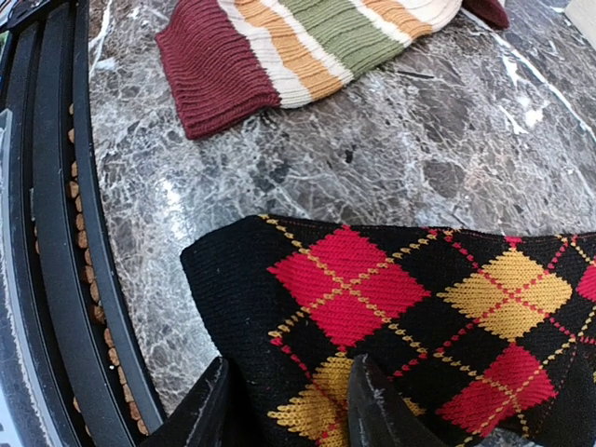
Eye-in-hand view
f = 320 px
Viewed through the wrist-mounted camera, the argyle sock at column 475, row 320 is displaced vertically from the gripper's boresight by 1.8cm up.
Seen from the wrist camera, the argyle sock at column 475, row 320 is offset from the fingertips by 6.2cm right.
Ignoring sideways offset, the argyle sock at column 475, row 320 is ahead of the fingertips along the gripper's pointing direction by 0.6cm.
